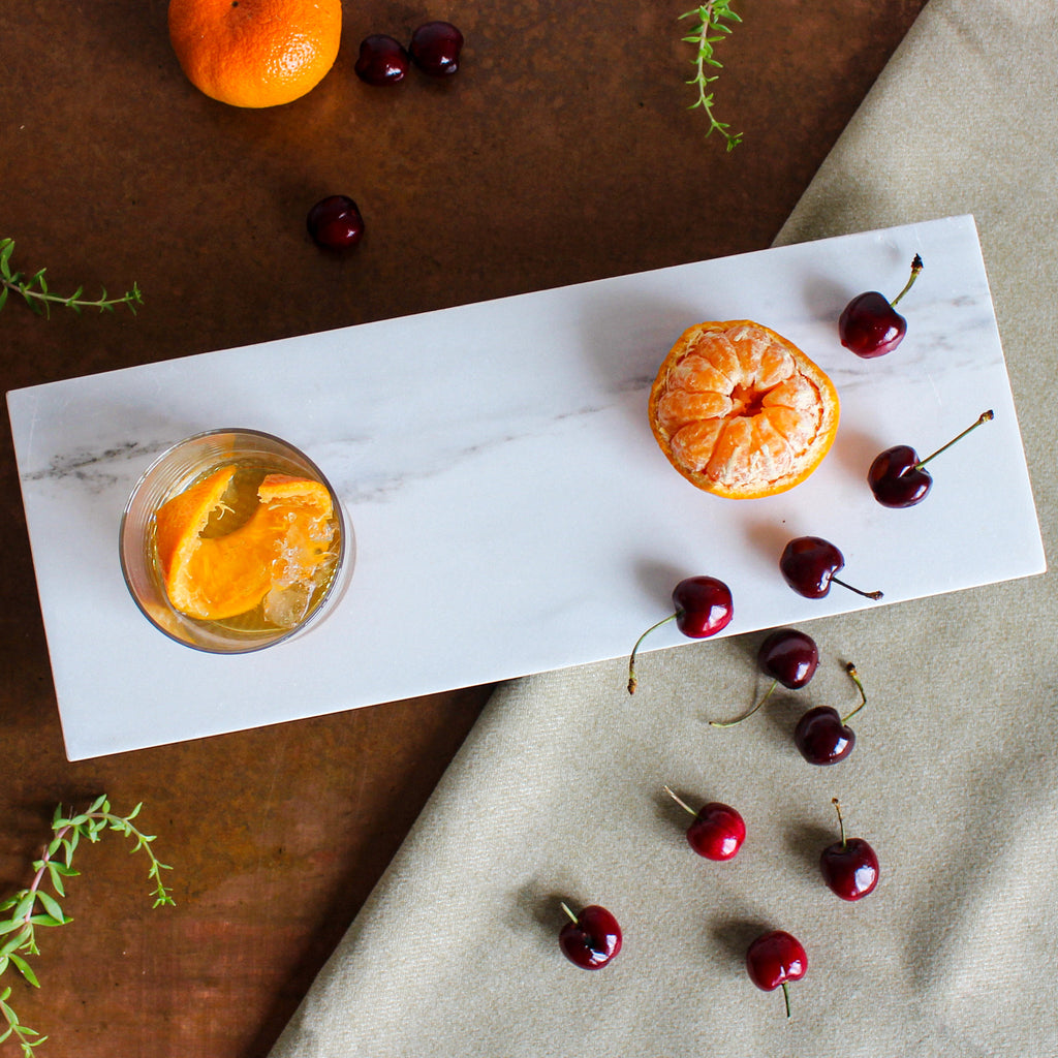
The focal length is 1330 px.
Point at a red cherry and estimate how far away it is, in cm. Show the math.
Position in the image: (908, 471)
Endpoints: (874, 494), (994, 412)
Size in the image = sqrt((994 - 874)**2 + (494 - 412)**2) = 145 px
Real size ~ 5.2 cm
Depth = focal length * real size / size in the image = 1330 * 5.2 / 145 = 47.7 cm
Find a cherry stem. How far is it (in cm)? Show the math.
Position in the image: (959, 438)
Endpoints: (912, 469), (994, 411)
Size in the image = sqrt((994 - 912)**2 + (469 - 411)**2) = 100 px
Real size ~ 3.5 cm
Depth = focal length * real size / size in the image = 1330 * 3.5 / 100 = 46.5 cm
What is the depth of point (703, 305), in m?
0.492
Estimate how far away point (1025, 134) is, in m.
0.539
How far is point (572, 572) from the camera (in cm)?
48.9
